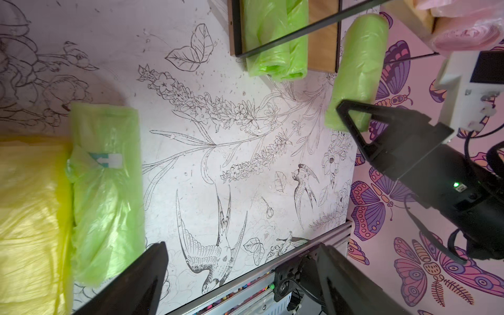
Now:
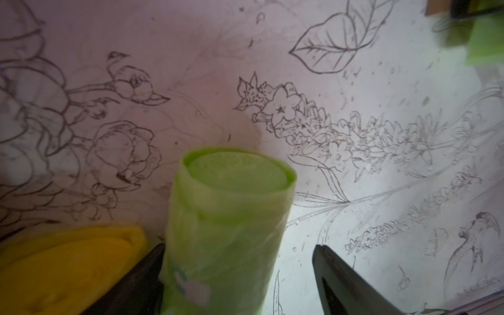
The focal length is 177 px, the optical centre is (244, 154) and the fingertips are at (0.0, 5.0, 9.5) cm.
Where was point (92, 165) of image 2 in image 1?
[46, 97]
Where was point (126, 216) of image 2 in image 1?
[64, 133]
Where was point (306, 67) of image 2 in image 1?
[175, 66]
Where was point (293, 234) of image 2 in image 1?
[183, 162]
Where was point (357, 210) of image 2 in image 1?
[222, 151]
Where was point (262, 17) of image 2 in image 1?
[148, 40]
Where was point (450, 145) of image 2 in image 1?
[266, 119]
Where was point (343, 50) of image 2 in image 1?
[193, 62]
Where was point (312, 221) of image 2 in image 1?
[194, 154]
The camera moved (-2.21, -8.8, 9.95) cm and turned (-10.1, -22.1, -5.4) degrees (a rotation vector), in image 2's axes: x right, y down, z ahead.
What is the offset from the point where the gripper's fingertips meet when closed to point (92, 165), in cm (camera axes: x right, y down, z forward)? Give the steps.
Same point in image 1: (46, 97)
Lens distortion: small
Corrected for the turn = (46, 97) rotated by (10.1, 22.1, 5.4) degrees = (155, 69)
Shift in y = 69 − 165 = -96 px
Pixels from centre = 69 − 154 = -85 px
Depth = (focal length × move down − pixels from centre × move ahead) / shift = (177 × (-8.8) − (-85) × 9.95) / (-96) = (-1557.6 − (-845.75)) / (-96) = -711.85 / (-96) = 7.4 cm
Right of the camera = (x − centre x) × depth / focal length = (92 − 244) × 7.4 / 177 = -6.4 cm
Down from the camera = (y − centre y) × depth / focal length = (165 − 154) × 7.4 / 177 = 0.5 cm
Offset = (right, down, depth) − fingertips = (-6.4, 0.5, 7.4) − (0.0, 5.0, 9.5) = (-6.4, -4.5, -2.1) cm
If I closed now, would that point be between the fingertips? no
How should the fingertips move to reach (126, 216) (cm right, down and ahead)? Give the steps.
Same point in image 1: (64, 133)
Lens distortion: small
Corrected for the turn = (64, 133) rotated by (10.1, 22.1, 5.4) degrees = (167, 98)
Shift in y = 98 − 216 = -118 px
Pixels from centre = 98 − 154 = -56 px
Depth = (focal length × move down − pixels from centre × move ahead) / shift = (177 × (-8.8) − (-56) × 9.95) / (-118) = (-1557.6 − (-557.2)) / (-118) = -1000.4 / (-118) = 8.5 cm
Right of the camera ≈ -5.6 cm
Down from the camera ≈ 2.8 cm
Offset = (right, down, depth) − fingertips = (-5.6, 2.8, 8.5) − (0.0, 5.0, 9.5) = (-5.6, -2.2, -1.0) cm
If I closed now, would that point be between the fingertips? no
